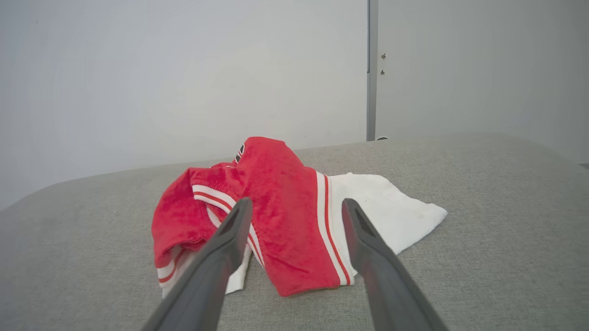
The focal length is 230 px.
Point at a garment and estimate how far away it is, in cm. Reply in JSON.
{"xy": [297, 244], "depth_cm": 18.7}
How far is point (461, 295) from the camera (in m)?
0.17
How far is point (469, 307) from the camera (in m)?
0.16
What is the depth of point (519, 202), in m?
0.24
